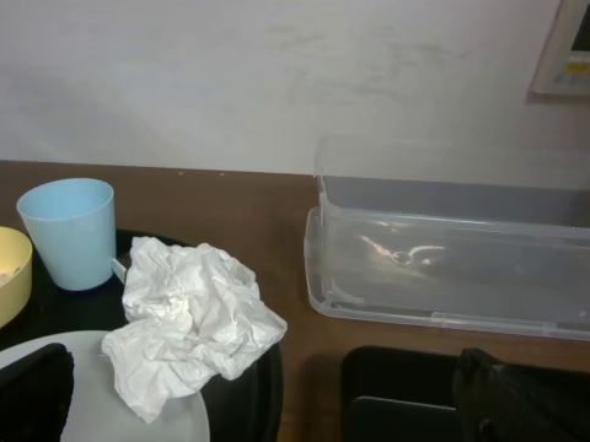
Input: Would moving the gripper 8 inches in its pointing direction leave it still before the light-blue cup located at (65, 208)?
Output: Yes.
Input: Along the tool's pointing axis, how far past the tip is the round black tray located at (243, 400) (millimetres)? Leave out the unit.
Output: 119
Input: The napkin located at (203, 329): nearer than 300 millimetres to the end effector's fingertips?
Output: Yes.
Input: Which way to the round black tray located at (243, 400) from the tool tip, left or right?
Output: left
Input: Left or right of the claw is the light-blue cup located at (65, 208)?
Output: left
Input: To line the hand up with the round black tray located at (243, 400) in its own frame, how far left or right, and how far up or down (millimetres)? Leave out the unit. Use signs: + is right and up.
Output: -12, -149
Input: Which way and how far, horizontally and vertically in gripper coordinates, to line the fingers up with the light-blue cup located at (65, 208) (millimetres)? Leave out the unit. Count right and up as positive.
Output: -185, -74
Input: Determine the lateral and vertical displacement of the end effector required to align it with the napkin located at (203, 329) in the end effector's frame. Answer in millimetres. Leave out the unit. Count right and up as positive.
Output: -40, -109
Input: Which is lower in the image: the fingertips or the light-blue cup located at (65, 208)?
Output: The fingertips.
